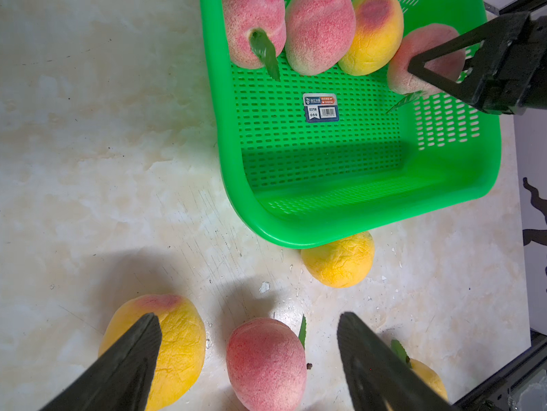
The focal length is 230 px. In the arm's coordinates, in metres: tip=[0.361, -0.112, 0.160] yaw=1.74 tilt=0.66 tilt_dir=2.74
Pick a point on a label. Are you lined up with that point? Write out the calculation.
Label: at (322, 109)
Where the gripper would land if lowered straight down: (188, 263)
Error right in the image ≈ 0.162 m
Error up in the image ≈ 0.171 m
Image right, in the arm's axes = (cos(yaw), sin(yaw)) = (cos(1.74), sin(1.74)) = (-0.168, 0.986)
Image up, in the arm's axes = (-sin(yaw), cos(yaw)) = (-0.986, -0.168)
Move = error right × image right + error up × image up = 0.162 × (-0.168, 0.986) + 0.171 × (-0.986, -0.168) = (-0.196, 0.131) m
Target = tip + move = (0.361, -0.112) + (-0.196, 0.131) = (0.165, 0.019) m
Length of the move = √((-0.196)² + 0.131²) = 0.236 m
Lined up (within 0.02 m)? 0.236 ≥ 0.02, so no
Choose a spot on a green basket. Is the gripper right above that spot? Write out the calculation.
Green basket: at (319, 182)
Where the gripper would land if lowered straight down: (188, 263)
Error right in the image ≈ 0.158 m
Error up in the image ≈ 0.085 m
Image right, in the arm's axes = (cos(yaw), sin(yaw)) = (cos(1.74), sin(1.74)) = (-0.168, 0.986)
Image up, in the arm's axes = (-sin(yaw), cos(yaw)) = (-0.986, -0.168)
Move = error right × image right + error up × image up = 0.158 × (-0.168, 0.986) + 0.085 × (-0.986, -0.168) = (-0.110, 0.142) m
Target = tip + move = (0.361, -0.112) + (-0.110, 0.142) = (0.251, 0.030) m
Length of the move = √((-0.110)² + 0.142²) = 0.180 m
Lined up (within 0.02 m)? 0.180 ≥ 0.02, so no
